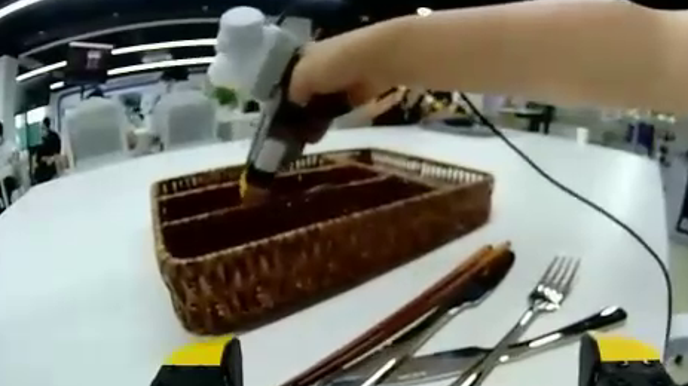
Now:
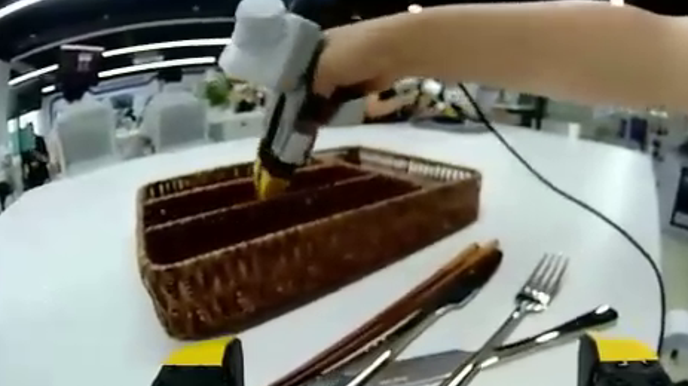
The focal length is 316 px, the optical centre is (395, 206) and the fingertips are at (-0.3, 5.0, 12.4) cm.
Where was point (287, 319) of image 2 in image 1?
[306, 315]
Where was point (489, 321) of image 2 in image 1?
[504, 319]
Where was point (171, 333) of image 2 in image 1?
[189, 327]
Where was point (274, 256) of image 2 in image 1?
[295, 252]
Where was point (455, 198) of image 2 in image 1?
[468, 199]
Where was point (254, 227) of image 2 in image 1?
[275, 224]
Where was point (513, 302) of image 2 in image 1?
[526, 301]
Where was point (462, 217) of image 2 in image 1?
[475, 218]
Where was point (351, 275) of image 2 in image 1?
[369, 272]
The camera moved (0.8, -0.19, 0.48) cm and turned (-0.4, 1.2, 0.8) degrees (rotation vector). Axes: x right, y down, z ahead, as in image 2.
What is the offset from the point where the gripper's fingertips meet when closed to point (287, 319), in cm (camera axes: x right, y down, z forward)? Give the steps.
In image 1: (306, 315)
Lens distortion: too large to triangulate
Estimated depth ≈ 18.0 cm
Right of the camera ≈ -6.8 cm
Down from the camera ≈ 7.1 cm
Offset = (right, down, depth) - fingertips = (-6.8, 7.1, 18.0) - (-0.3, 5.0, 12.4) = (-6.5, 2.1, 5.6) cm
Would closing now pinch that exact spot? no
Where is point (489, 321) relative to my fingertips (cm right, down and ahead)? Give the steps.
In image 1: (504, 319)
Lens distortion: too large to triangulate
Estimated depth ≈ 18.6 cm
Right of the camera ≈ 6.0 cm
Down from the camera ≈ 7.4 cm
Offset = (right, down, depth) - fingertips = (6.0, 7.4, 18.6) - (-0.3, 5.0, 12.4) = (6.3, 2.4, 6.2) cm
Would closing now pinch that exact spot? no
